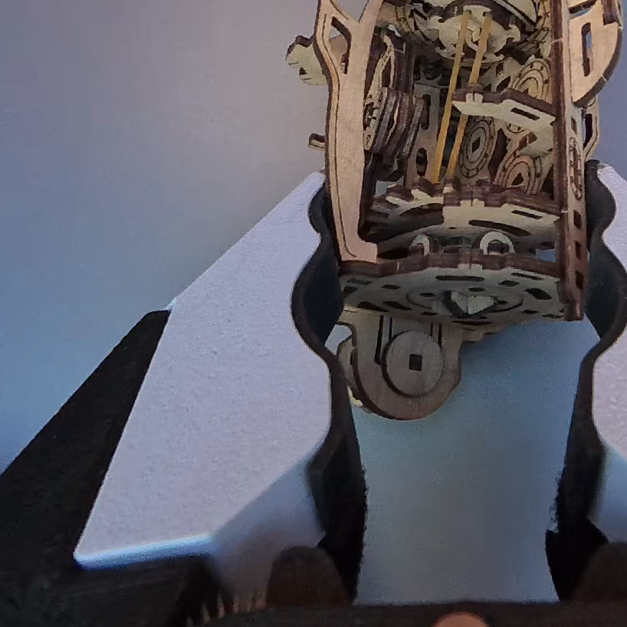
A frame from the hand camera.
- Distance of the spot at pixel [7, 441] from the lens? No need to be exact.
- That's 19cm.
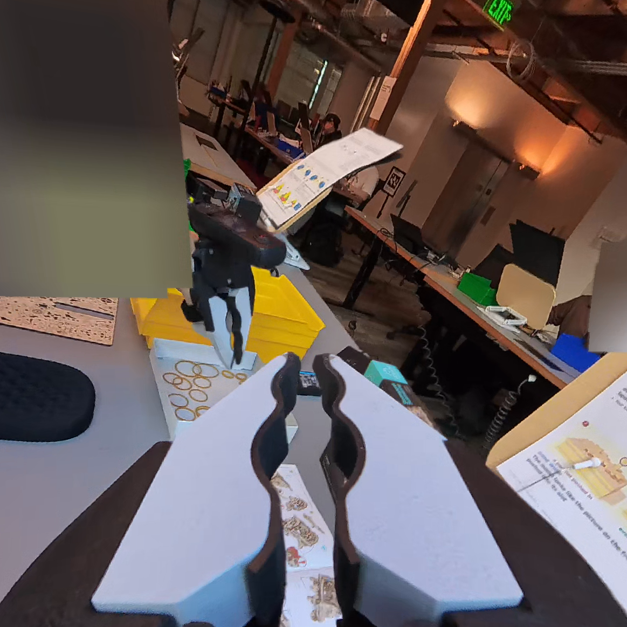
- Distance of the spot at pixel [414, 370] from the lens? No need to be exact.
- That's 301cm.
